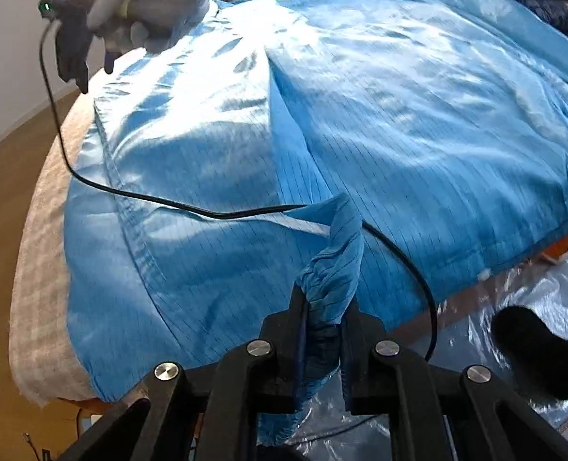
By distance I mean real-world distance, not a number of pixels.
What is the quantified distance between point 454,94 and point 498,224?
15.2 centimetres

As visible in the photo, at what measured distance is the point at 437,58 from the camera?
0.286 m

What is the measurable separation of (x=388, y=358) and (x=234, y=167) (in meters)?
0.198

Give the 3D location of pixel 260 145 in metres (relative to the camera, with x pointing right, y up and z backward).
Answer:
(-0.020, 0.071, -0.242)

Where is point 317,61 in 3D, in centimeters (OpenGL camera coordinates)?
(3.4, 19.4, -30.1)

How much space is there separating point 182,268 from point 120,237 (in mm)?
79

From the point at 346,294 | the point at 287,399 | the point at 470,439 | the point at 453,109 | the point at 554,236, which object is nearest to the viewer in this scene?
the point at 470,439

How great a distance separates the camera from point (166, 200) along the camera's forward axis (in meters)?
0.234

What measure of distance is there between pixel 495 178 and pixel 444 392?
0.595 feet

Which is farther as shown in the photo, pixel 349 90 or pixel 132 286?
pixel 349 90

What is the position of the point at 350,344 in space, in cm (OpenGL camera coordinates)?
(1.9, -3.4, -8.2)

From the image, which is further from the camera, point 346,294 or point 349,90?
point 349,90

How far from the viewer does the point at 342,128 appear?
23.1 centimetres

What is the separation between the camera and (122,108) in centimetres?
35.8

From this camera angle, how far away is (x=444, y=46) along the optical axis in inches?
11.95

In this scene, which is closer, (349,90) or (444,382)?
(444,382)

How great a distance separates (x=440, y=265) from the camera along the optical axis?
168 mm

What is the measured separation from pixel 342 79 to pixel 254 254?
0.668 ft

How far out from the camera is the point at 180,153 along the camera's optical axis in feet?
0.860

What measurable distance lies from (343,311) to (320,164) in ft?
0.462

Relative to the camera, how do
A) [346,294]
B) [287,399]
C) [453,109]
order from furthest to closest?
1. [453,109]
2. [346,294]
3. [287,399]

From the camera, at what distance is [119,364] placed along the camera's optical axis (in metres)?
0.171

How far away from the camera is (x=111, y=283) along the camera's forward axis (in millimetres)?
207
